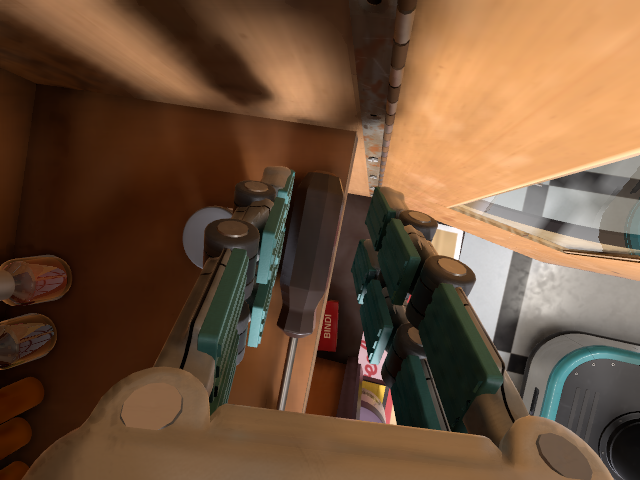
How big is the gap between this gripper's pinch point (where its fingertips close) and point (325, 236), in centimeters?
2.7

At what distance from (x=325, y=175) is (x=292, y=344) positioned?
9.2cm

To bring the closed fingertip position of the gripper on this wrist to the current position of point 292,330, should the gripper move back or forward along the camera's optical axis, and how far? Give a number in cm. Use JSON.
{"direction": "forward", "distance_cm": 3.1}

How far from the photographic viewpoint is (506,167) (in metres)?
0.165

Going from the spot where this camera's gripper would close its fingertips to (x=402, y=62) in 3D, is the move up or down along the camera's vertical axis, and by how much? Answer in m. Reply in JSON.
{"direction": "up", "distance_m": 0.054}

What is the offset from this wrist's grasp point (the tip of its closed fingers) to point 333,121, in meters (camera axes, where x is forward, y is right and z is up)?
(0.034, 0.005, 0.065)

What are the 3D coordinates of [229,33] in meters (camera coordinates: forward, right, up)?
(0.109, -0.029, 0.065)

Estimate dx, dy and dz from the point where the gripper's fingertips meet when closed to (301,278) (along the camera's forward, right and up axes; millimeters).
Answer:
(27, -12, -18)

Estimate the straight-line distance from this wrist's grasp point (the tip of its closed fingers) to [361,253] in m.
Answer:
0.022

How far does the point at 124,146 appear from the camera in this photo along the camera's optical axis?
216mm

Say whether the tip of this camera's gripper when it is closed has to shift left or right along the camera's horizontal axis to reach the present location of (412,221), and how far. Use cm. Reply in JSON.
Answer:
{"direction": "right", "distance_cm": 3.1}

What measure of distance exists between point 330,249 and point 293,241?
0.020m

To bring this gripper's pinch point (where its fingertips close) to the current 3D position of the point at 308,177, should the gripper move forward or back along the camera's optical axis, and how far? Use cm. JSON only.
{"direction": "forward", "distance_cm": 3.0}

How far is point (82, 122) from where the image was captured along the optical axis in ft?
0.722

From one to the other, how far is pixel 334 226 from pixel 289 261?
0.030 meters

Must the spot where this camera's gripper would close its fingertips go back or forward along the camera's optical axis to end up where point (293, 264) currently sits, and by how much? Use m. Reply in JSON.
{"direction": "forward", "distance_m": 0.027}

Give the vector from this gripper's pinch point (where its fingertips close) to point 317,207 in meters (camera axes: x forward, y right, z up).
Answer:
(0.024, -0.004, 0.018)

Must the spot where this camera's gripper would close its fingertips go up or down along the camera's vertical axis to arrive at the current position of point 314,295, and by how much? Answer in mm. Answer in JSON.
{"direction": "down", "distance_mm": 27}

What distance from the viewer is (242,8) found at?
0.308 ft

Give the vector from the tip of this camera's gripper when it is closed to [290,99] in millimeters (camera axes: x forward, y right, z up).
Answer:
(12, -16, 68)
